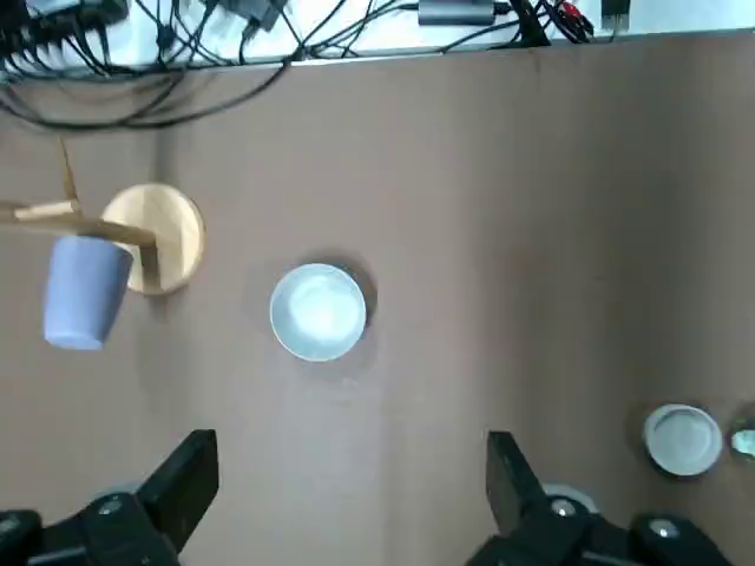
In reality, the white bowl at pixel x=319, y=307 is twelve centimetres wide.
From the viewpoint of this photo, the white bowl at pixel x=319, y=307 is sixty centimetres away.
